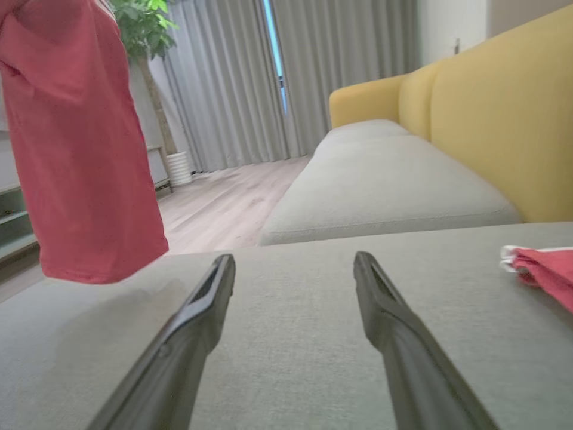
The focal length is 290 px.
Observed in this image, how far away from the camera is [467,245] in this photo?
0.37 m

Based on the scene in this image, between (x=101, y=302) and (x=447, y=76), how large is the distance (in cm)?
133.0

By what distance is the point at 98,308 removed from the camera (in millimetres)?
390

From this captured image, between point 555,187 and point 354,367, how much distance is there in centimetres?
53.6

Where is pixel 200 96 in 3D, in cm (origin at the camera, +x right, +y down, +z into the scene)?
(-111.2, -153.2, 394.7)

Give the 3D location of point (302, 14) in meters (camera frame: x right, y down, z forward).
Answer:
(0.175, -2.214, 3.382)

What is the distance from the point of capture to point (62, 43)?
0.925 ft

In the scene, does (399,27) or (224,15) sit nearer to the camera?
(399,27)

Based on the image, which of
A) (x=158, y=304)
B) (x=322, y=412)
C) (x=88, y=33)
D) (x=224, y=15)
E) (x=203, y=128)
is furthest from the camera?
(x=203, y=128)

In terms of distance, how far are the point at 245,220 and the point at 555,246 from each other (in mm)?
1642

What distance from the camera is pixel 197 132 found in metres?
4.11

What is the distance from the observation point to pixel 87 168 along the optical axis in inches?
12.18

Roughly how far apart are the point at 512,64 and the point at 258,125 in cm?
347.2

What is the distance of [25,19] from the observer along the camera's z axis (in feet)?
0.88

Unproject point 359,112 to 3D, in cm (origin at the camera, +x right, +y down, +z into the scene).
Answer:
(65.3, -92.0, 271.8)

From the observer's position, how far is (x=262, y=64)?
3645mm

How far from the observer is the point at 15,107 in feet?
0.91

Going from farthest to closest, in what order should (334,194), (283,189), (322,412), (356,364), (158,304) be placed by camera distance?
(283,189) > (334,194) > (158,304) > (356,364) > (322,412)

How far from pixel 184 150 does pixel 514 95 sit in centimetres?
393.6

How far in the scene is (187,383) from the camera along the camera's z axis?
6.6 centimetres

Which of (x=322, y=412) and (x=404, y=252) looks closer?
(x=322, y=412)

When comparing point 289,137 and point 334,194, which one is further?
point 289,137

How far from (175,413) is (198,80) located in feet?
14.27
